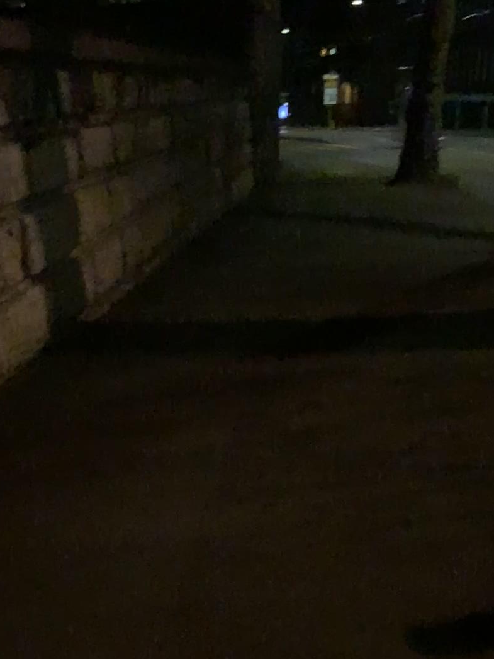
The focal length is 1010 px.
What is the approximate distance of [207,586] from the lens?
330cm

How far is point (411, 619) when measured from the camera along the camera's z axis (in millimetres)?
3082

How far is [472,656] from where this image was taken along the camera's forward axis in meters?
2.85

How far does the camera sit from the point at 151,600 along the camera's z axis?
319 cm

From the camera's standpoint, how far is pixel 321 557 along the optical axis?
139 inches

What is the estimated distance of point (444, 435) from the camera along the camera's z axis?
492 cm
